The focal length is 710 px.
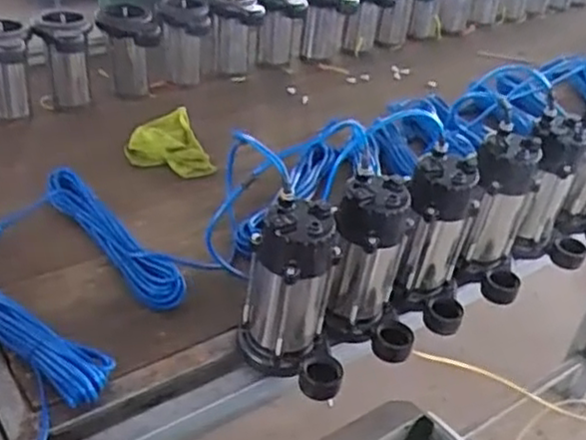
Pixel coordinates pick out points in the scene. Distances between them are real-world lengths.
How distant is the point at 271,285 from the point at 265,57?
109.7cm

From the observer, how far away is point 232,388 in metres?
0.946

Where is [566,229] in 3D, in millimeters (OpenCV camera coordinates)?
(519, 19, 1364)

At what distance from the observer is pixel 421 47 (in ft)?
7.243

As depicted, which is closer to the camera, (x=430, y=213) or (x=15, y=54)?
(x=430, y=213)

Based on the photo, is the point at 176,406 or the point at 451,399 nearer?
the point at 176,406

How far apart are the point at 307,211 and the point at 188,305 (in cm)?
27.3

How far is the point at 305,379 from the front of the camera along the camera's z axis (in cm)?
94.4

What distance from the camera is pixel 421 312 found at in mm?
1143

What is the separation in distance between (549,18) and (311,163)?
152.7 centimetres

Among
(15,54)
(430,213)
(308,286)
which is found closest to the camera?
(308,286)

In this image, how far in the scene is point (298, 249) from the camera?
0.853 m

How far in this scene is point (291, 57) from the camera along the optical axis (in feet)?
6.215

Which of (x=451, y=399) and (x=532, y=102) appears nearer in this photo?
(x=532, y=102)

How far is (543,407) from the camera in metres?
2.027

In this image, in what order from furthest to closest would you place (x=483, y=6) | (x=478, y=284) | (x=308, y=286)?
(x=483, y=6)
(x=478, y=284)
(x=308, y=286)

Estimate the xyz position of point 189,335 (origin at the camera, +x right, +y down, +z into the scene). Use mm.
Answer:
(-150, 167, 1015)

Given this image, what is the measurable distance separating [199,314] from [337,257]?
25.7 centimetres

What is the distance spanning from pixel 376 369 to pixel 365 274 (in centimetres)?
108.7

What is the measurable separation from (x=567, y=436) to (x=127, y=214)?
140.8cm

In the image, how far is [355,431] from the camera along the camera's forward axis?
89.4cm

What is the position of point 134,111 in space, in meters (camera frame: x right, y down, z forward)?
(-0.377, -0.258, 1.671)

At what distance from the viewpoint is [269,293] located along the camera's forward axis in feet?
3.006
